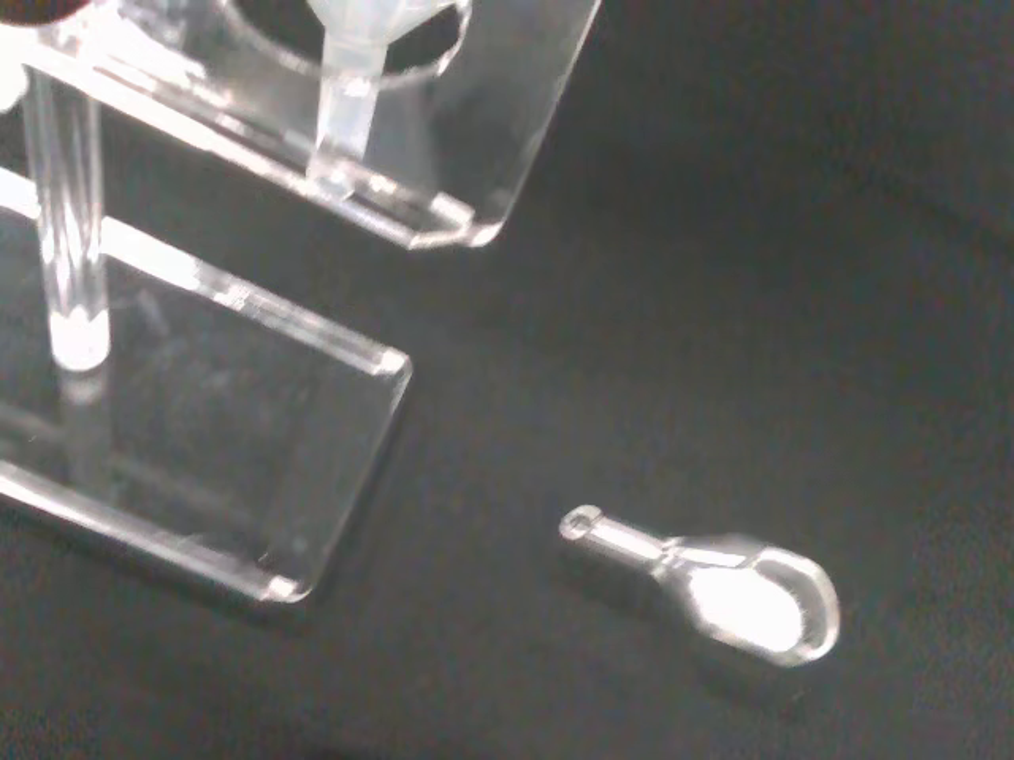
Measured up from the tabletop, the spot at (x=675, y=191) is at 0cm.
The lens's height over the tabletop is 31cm.
